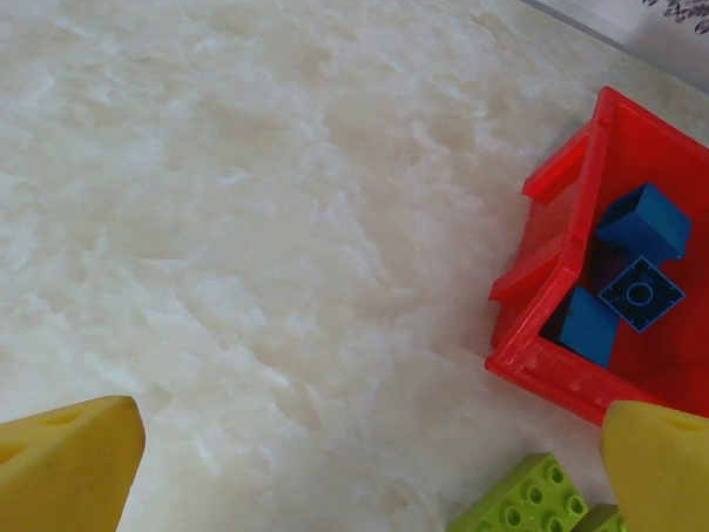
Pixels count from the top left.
Operator: Asked which side of the lime green lego at <535, 499> the blue lego at <642, 221> is on, which answer would be a lie, right or left?
Robot: left
Operator: After mirroring the image horizontally, which of the two has the smaller x coordinate, the lime green lego at <535, 499> or the blue lego at <642, 221>?
Robot: the blue lego
